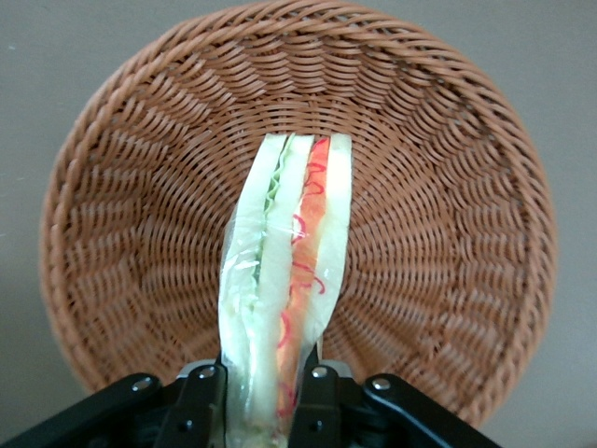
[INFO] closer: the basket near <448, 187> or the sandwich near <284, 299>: The sandwich
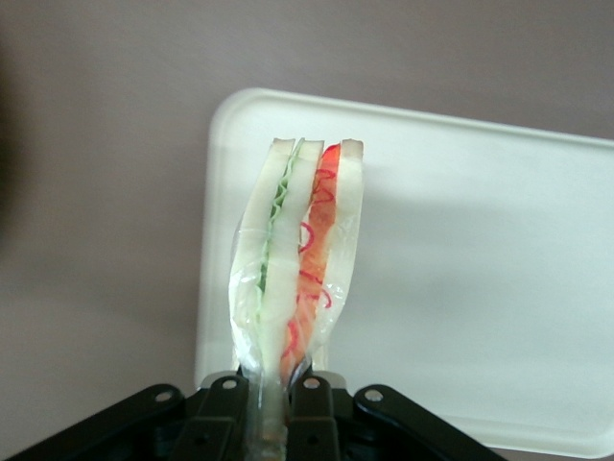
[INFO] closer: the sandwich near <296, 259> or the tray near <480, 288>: The sandwich
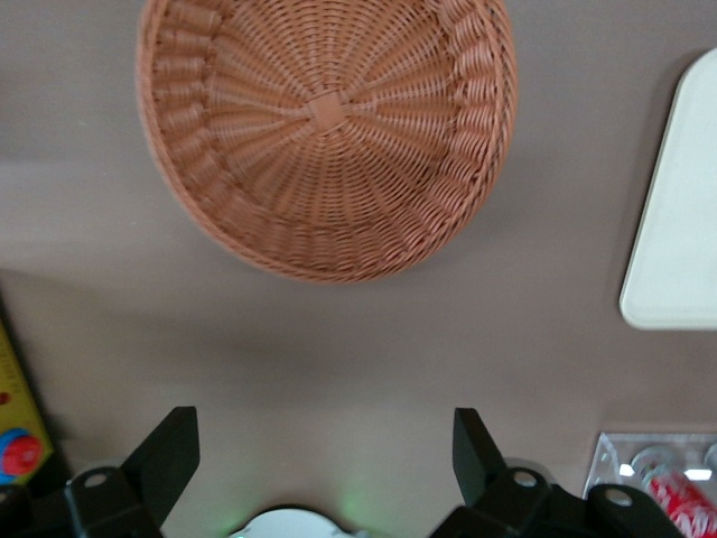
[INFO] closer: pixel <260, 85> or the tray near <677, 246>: Pixel <260, 85>
